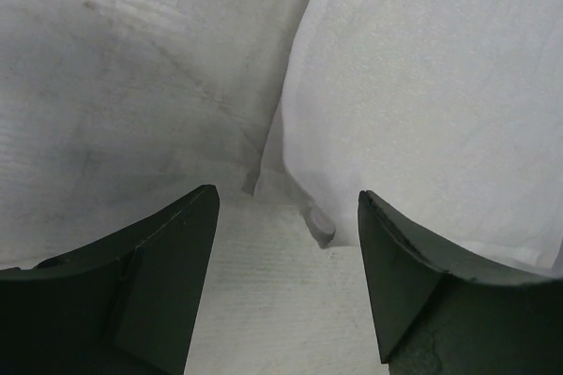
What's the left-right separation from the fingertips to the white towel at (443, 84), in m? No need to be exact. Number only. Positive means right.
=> 0.09
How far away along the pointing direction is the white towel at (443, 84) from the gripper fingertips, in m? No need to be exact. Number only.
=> 0.09
